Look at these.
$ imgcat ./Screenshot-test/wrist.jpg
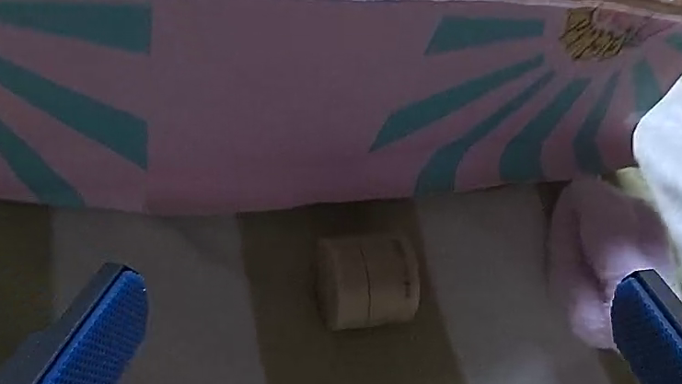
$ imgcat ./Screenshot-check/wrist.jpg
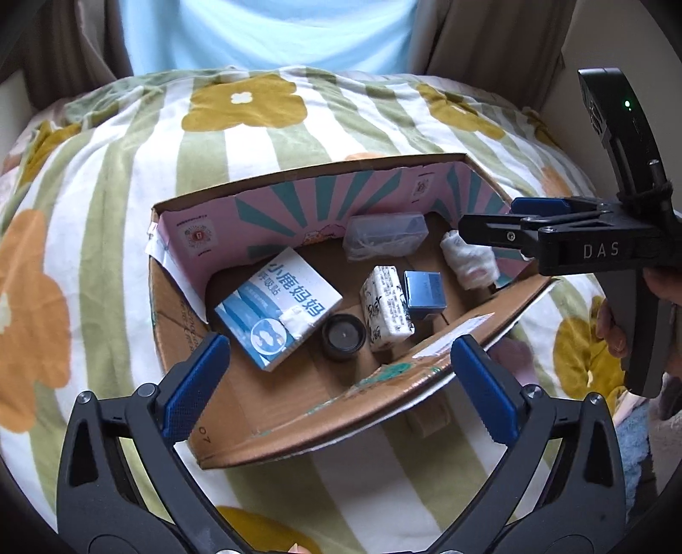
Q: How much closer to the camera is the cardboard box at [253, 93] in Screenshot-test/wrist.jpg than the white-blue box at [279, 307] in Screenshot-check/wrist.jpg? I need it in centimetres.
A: 4.3 centimetres
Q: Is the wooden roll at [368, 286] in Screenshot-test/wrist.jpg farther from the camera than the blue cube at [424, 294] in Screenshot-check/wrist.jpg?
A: nope
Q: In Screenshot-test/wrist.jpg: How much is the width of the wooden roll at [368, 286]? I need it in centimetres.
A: approx. 3.4 centimetres
